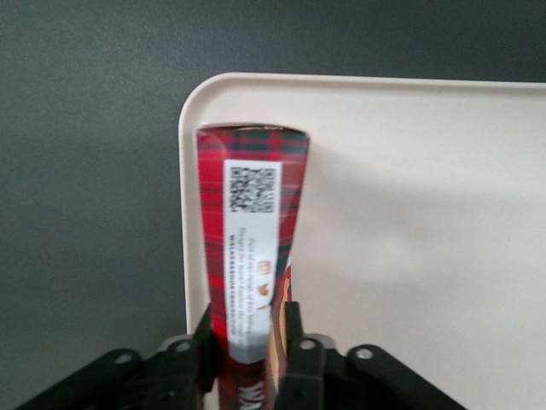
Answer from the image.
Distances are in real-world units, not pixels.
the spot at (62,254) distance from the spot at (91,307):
4.2 centimeters
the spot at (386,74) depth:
20.8 centimeters
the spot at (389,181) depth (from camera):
22.1 centimeters
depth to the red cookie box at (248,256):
11.7 centimeters
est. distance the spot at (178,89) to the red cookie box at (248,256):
13.7 centimeters
